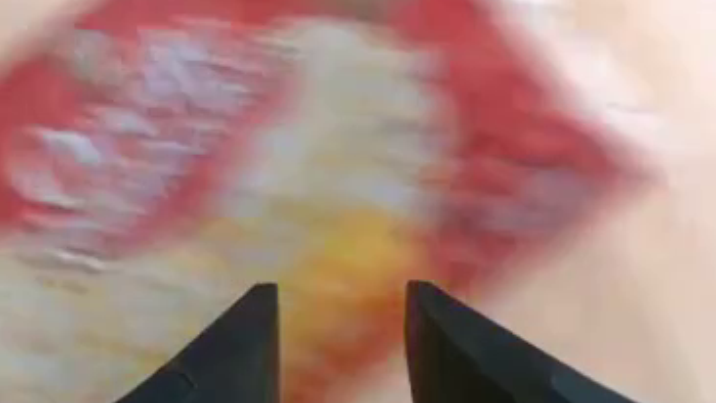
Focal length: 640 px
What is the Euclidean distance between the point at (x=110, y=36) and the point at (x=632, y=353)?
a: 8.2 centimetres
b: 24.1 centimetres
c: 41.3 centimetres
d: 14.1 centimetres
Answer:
d
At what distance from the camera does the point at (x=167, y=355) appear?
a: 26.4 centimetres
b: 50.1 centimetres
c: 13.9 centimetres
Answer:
c
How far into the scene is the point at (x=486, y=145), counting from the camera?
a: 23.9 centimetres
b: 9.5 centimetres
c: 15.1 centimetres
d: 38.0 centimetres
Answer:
c
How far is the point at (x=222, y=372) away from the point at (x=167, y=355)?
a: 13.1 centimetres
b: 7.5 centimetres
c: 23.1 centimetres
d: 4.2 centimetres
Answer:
b
